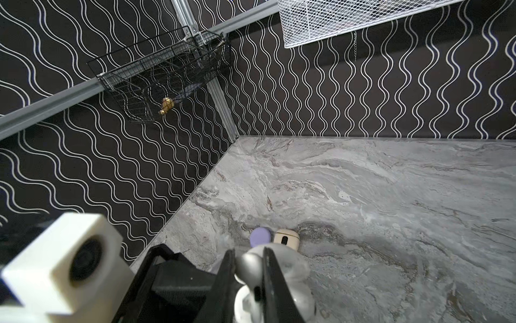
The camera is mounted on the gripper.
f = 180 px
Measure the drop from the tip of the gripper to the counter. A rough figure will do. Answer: ~0.29 meters
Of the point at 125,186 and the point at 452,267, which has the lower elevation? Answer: the point at 452,267
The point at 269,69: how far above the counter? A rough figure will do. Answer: ~0.23 meters
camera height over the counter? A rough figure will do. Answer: ~0.38 meters
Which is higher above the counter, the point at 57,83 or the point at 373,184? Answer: the point at 57,83
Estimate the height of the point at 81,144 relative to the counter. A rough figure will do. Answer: ~0.29 meters
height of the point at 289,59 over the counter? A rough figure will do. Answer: ~0.25 meters
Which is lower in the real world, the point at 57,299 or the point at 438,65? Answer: the point at 438,65
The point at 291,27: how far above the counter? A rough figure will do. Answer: ~0.34 meters
